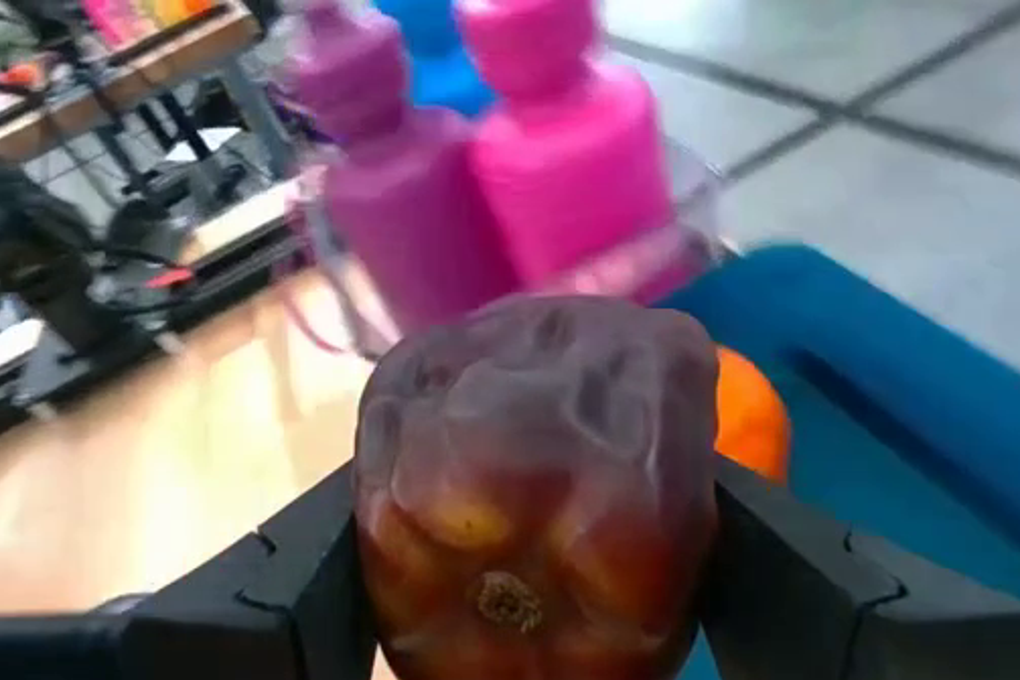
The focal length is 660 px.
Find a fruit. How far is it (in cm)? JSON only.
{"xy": [534, 457], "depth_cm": 7.3}
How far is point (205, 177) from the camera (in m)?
2.648
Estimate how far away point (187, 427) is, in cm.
42.9
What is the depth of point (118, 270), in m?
0.503
